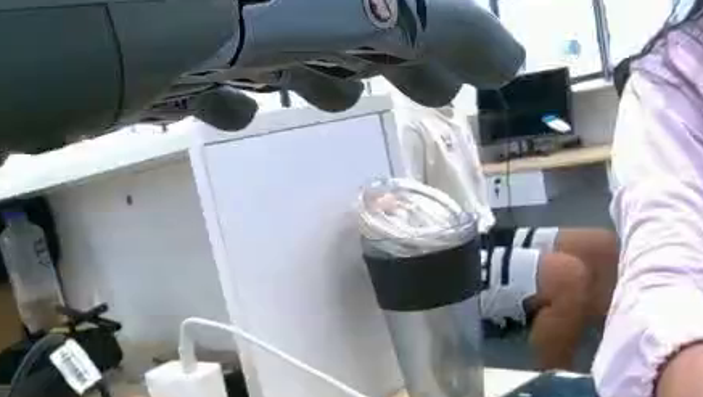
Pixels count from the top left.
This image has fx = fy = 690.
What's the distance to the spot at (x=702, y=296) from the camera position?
46.7cm

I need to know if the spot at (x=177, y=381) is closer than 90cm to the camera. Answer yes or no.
Yes

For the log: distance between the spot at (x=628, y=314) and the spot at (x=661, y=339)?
6.5cm

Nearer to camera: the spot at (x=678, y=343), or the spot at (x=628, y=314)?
The spot at (x=678, y=343)

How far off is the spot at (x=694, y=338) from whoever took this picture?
38.5cm

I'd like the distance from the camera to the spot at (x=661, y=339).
39.8cm

